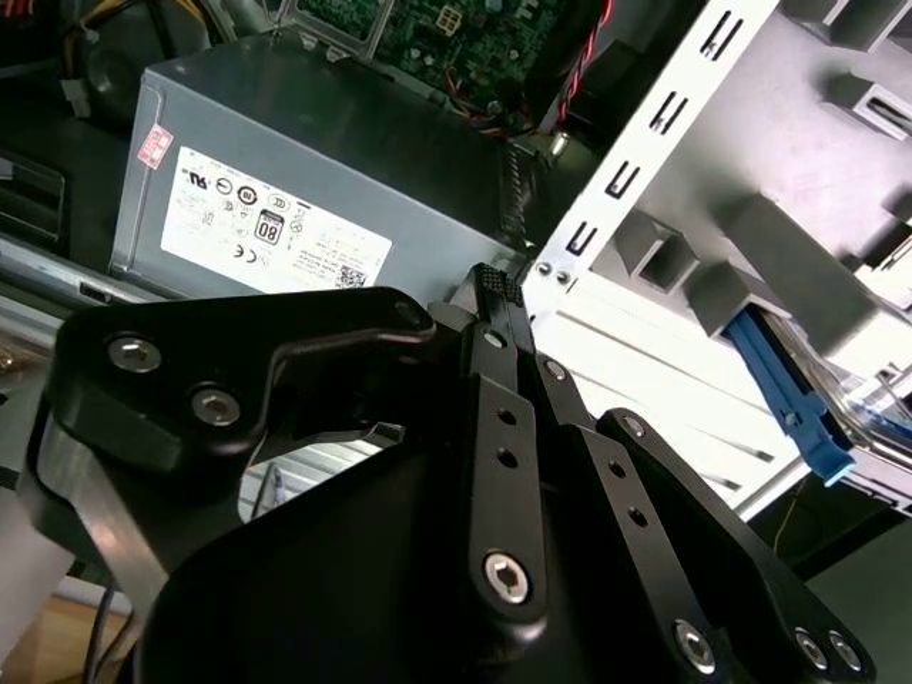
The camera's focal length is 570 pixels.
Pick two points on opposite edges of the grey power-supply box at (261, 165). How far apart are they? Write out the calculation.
Real span ≈ 15.2 cm
Opposite edges: (130, 162), (500, 171)
Apparent span = √((500 - 130)² + (171 - 162)²) = 370 px
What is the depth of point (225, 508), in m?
0.073
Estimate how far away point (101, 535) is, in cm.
7.1
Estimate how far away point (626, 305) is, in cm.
39.4
